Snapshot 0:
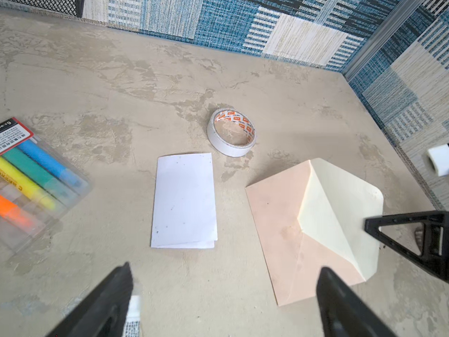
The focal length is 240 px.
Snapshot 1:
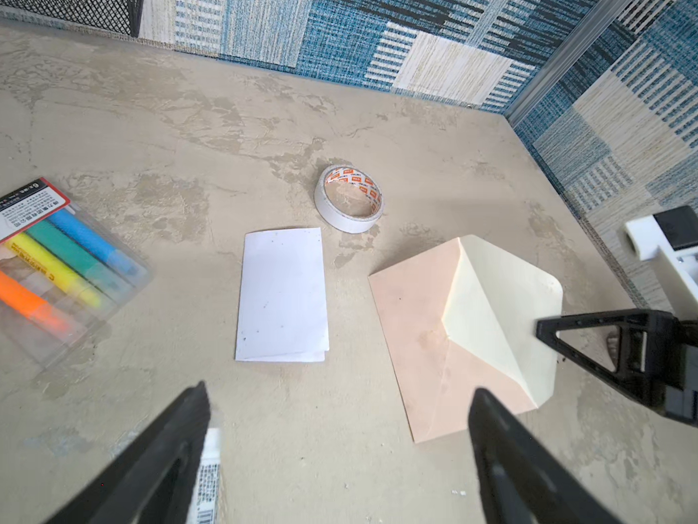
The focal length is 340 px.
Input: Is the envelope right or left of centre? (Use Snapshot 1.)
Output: right
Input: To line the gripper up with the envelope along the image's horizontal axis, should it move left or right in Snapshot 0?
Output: right
